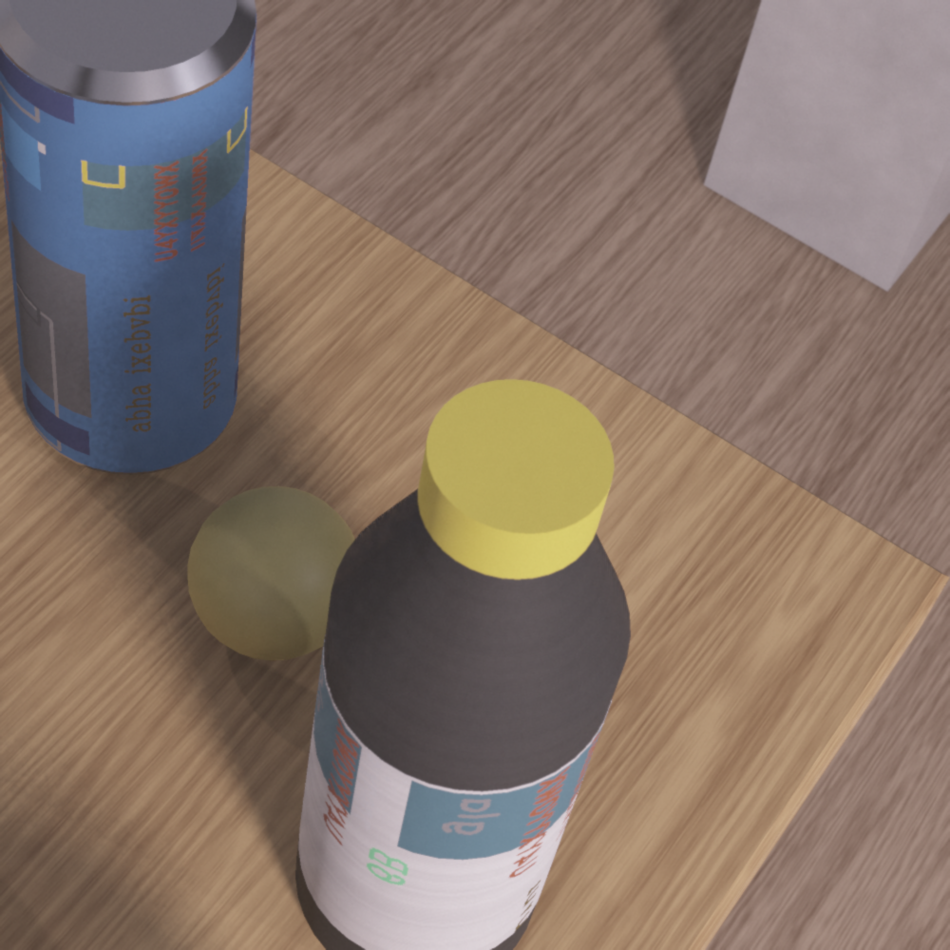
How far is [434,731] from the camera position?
0.347 m

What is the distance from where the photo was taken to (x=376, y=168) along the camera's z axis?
162.1cm

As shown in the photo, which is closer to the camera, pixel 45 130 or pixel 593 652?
pixel 593 652

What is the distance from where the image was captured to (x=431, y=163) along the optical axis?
1632mm

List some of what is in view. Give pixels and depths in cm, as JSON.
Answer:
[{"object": "bottle", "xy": [464, 681], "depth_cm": 34.1}, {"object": "can", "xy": [127, 219], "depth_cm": 42.5}]

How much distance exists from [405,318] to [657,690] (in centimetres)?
12.5

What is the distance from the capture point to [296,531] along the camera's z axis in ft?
1.490

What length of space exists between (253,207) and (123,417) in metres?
0.102

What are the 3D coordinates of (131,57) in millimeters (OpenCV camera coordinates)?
(-67, -81, 399)

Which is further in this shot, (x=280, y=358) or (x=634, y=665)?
(x=280, y=358)

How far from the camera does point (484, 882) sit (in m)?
0.395

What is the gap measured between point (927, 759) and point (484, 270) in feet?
1.635

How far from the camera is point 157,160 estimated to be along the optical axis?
41.3 cm

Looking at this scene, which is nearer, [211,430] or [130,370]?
[130,370]

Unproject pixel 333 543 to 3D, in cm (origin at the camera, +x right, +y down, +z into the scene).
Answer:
(-3.1, 1.5, 45.8)

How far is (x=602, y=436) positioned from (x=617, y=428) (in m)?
0.204

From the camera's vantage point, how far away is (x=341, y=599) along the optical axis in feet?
1.171

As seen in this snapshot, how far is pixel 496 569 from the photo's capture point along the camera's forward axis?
0.324 metres
